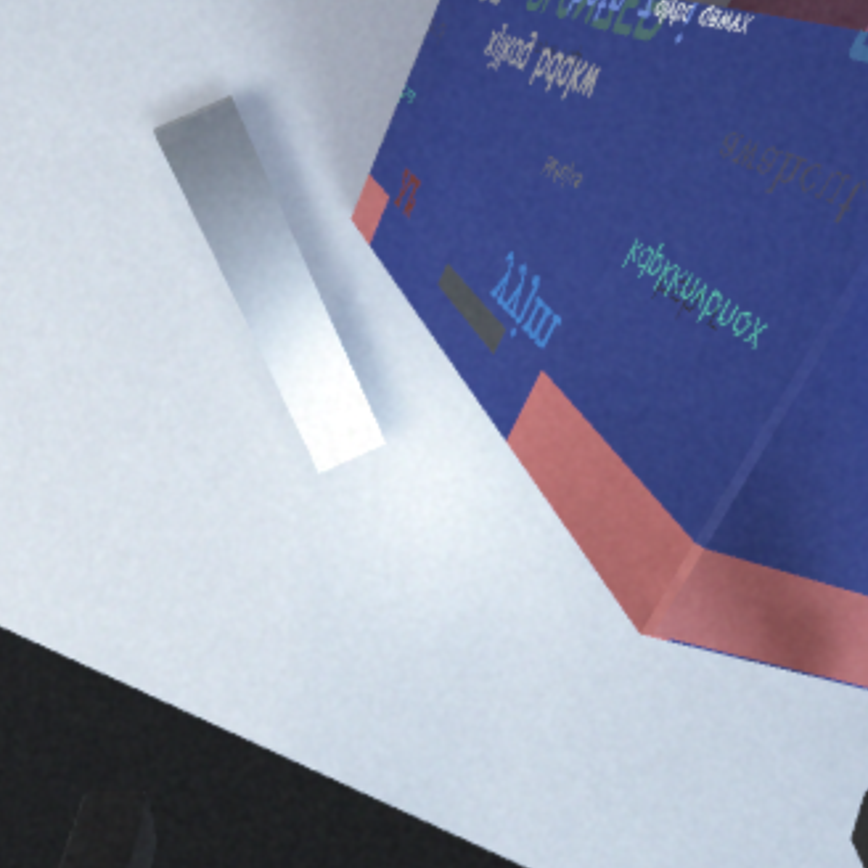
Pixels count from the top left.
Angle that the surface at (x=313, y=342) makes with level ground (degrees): 0°
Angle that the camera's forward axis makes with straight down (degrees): 30°
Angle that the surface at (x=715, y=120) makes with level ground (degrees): 90°
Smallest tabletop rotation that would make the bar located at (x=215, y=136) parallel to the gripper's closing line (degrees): 70°
